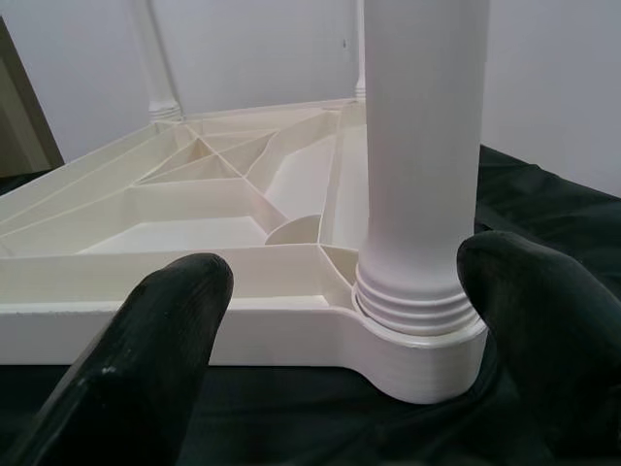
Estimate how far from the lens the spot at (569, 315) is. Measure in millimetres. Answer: 64 millimetres
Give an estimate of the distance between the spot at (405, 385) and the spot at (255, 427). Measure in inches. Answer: 2.4 inches
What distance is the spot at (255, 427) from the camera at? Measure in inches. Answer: 6.0 inches
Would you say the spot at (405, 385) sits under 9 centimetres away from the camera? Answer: no
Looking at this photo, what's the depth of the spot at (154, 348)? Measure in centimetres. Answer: 6.2 centimetres
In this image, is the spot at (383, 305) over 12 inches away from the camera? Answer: no
